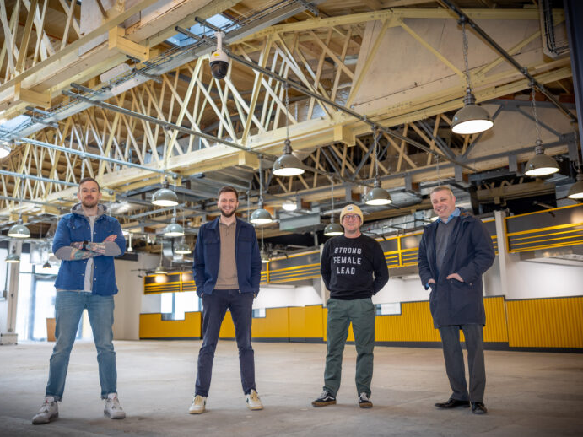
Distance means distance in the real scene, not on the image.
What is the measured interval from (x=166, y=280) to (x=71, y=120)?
13.6 metres

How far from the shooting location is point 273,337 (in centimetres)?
1943

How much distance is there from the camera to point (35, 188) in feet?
49.7

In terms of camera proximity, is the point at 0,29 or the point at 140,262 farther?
the point at 140,262

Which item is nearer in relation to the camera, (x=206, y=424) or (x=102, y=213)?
(x=206, y=424)

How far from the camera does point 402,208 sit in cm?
1702

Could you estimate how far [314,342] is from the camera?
1781 cm

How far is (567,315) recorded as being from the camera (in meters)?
11.2

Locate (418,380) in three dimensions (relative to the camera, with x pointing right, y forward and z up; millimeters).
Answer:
(1463, 5807, -1867)

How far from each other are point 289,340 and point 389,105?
41.0 feet

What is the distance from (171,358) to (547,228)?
9.07m

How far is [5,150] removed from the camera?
27.9 ft

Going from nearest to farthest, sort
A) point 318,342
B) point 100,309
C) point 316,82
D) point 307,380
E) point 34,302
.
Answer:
point 100,309, point 307,380, point 316,82, point 318,342, point 34,302

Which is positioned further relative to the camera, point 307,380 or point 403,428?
point 307,380

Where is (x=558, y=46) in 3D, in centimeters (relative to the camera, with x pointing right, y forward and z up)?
(339, 646, 218)

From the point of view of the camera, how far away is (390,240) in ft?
51.7

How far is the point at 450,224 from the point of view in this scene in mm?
4099

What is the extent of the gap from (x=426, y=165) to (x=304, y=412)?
9512 mm

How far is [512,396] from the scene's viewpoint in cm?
453

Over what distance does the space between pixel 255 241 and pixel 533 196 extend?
547 inches

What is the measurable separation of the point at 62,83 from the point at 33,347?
37.7 feet

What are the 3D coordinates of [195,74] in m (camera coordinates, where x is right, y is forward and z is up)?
(-1.76, 9.15, 2.63)

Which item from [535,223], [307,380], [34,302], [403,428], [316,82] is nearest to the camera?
[403,428]
